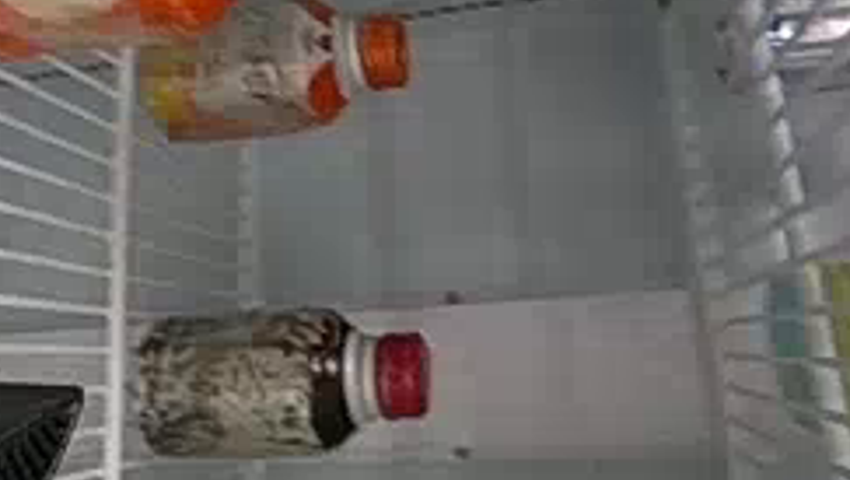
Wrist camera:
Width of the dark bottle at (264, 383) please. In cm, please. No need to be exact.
6 cm
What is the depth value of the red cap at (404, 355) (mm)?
320 mm
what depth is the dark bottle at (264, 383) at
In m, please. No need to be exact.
0.32 m
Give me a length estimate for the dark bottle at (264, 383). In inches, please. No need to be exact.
5 in
